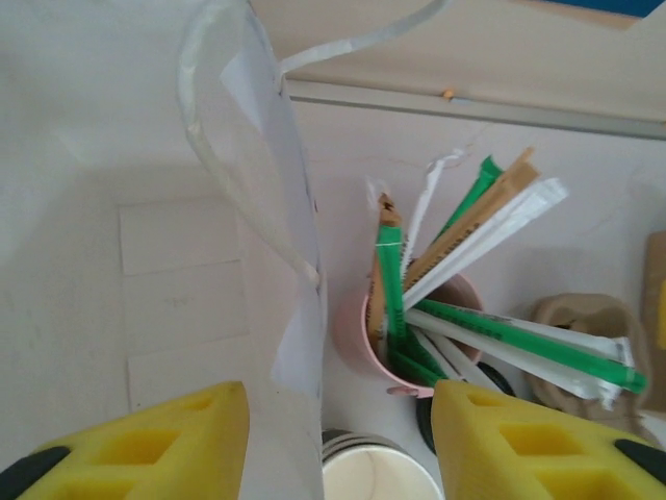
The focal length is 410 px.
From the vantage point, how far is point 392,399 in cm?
38.5

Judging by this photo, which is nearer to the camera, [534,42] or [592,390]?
[592,390]

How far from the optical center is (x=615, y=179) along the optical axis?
0.50 m

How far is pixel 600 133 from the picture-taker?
52.7 cm

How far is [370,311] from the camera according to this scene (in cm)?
29.4

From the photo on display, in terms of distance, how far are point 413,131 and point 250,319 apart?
0.27m

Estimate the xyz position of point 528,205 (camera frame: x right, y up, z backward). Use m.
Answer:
(0.109, 0.024, -0.228)

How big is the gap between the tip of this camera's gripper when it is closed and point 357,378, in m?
0.30

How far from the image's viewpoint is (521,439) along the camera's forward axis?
71 millimetres

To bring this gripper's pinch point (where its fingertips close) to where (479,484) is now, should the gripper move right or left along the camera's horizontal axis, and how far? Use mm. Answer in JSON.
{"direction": "right", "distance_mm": 22}

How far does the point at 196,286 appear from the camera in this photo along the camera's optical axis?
1.237ft

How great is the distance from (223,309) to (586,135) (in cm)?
48.7

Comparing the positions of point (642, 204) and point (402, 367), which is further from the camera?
point (642, 204)

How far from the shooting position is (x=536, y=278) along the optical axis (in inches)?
17.60

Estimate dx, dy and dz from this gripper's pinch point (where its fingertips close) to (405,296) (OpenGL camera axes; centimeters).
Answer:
(5.2, 0.0, -21.4)

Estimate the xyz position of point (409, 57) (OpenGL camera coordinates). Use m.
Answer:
(0.082, 0.208, -0.443)

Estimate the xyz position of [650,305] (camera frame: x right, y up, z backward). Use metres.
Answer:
(0.351, -0.062, -0.448)

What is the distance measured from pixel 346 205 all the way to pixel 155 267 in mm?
194

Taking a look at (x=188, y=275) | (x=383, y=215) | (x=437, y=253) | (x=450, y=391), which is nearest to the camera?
(x=450, y=391)

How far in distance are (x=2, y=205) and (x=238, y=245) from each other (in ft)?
0.66

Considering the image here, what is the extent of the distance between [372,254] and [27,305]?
0.29 m

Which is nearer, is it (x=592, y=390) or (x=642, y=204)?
(x=592, y=390)

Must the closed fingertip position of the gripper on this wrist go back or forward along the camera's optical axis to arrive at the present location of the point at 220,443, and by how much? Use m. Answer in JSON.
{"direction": "back", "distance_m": 0.019}

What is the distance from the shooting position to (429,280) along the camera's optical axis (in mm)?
290

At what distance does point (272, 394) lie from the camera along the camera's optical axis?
0.36 metres

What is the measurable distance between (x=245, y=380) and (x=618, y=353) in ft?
0.93

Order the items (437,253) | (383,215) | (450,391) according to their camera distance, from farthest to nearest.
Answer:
1. (437,253)
2. (383,215)
3. (450,391)
